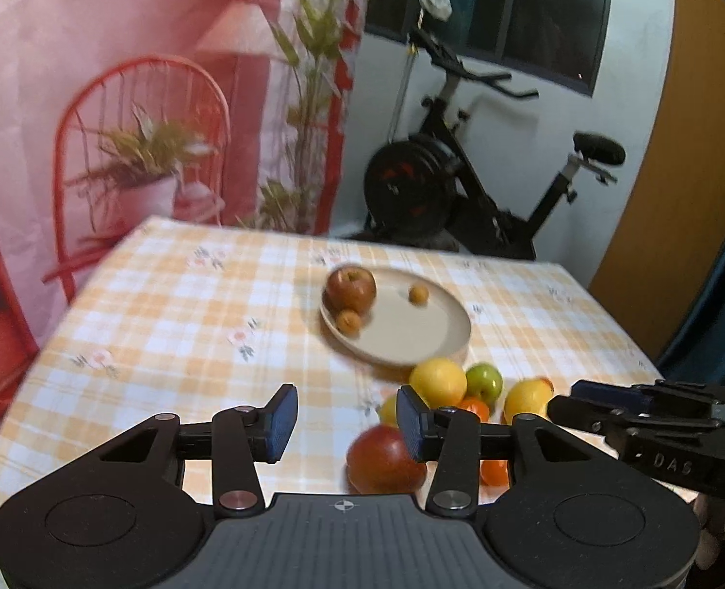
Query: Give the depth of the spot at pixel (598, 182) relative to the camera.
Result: 123.7cm
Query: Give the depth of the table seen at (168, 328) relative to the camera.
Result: 38.1cm
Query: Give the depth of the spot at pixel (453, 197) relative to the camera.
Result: 144.7cm
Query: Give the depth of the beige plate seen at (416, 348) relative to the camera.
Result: 43.5cm
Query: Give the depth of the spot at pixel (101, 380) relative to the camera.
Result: 29.7cm
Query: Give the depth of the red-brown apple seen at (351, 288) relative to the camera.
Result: 42.7cm
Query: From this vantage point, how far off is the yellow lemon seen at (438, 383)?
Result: 33.4cm
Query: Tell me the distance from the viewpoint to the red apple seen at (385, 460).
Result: 24.0cm
